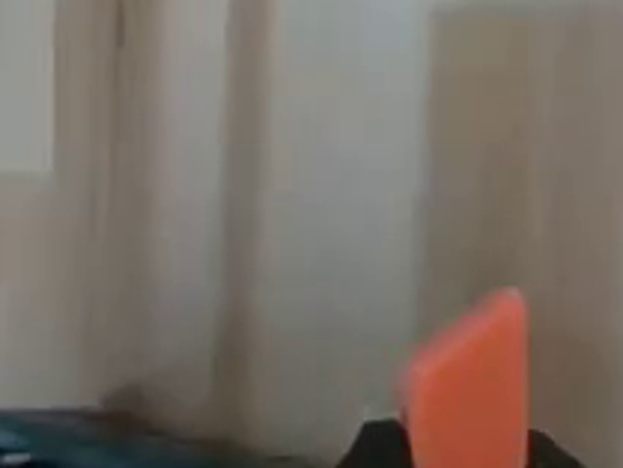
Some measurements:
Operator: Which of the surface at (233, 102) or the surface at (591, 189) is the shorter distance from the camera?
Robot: The surface at (591, 189), it seems.
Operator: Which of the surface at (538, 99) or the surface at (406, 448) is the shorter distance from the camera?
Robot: The surface at (406, 448), it seems.
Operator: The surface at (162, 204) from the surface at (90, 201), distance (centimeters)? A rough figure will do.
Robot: 2cm or so.
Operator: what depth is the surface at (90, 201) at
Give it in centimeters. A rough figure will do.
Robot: It's 21cm away.
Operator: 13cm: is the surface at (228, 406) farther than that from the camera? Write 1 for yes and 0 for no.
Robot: 1
